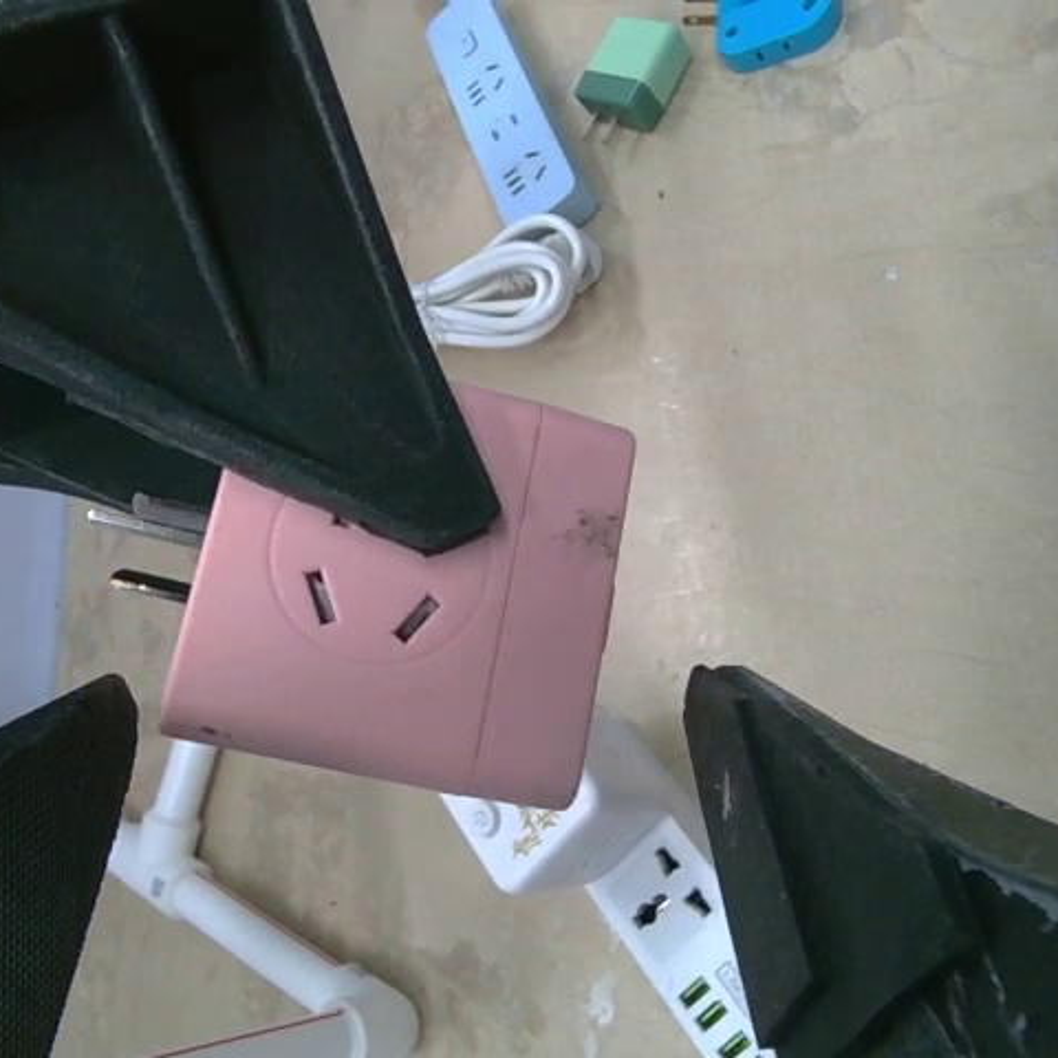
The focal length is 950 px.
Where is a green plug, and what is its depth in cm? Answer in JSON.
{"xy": [627, 87], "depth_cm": 46.0}
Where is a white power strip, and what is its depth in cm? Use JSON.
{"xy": [620, 847], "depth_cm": 35.9}
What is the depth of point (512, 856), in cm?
33.7
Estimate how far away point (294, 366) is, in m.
0.13
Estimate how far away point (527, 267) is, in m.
0.46
